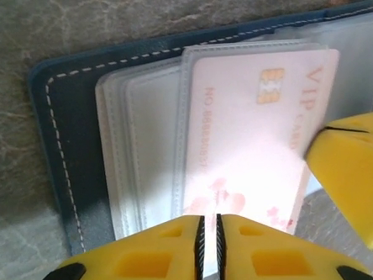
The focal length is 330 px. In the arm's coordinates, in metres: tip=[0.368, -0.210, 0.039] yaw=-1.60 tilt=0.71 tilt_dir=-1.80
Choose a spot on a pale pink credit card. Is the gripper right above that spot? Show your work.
Pale pink credit card: pixel (256, 132)
Going straight down, the gripper lands at: (175, 194)
Gap right in the picture ≈ 0.031 m
Gap up in the picture ≈ 0.012 m
Picture right, in the arm's axes = (cos(yaw), sin(yaw)) = (cos(-1.60), sin(-1.60)) = (-0.029, -1.000)
Picture up, in the arm's axes = (-sin(yaw), cos(yaw)) = (1.000, -0.029)
Move = gap right × picture right + gap up × picture up = 0.031 × (-0.029, -1.000) + 0.012 × (1.000, -0.029) = (0.011, -0.031) m
Goal = tip + move = (0.368, -0.210) + (0.011, -0.031) = (0.379, -0.241) m
Distance to move = √(0.011² + (-0.031)²) = 0.033 m
Lined up (within 0.02 m)? 0.033 ≥ 0.02, so no
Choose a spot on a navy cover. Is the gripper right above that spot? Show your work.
Navy cover: pixel (59, 132)
Going straight down, the gripper lands at: (175, 194)
Gap right in the picture ≈ -0.025 m
Gap up in the picture ≈ 0.033 m
Picture right, in the arm's axes = (cos(yaw), sin(yaw)) = (cos(-1.60), sin(-1.60)) = (-0.029, -1.000)
Picture up, in the arm's axes = (-sin(yaw), cos(yaw)) = (1.000, -0.029)
Move = gap right × picture right + gap up × picture up = -0.025 × (-0.029, -1.000) + 0.033 × (1.000, -0.029) = (0.034, 0.024) m
Goal = tip + move = (0.368, -0.210) + (0.034, 0.024) = (0.402, -0.186) m
Distance to move = √(0.034² + 0.024²) = 0.042 m
Lined up (within 0.02 m)? 0.042 ≥ 0.02, so no
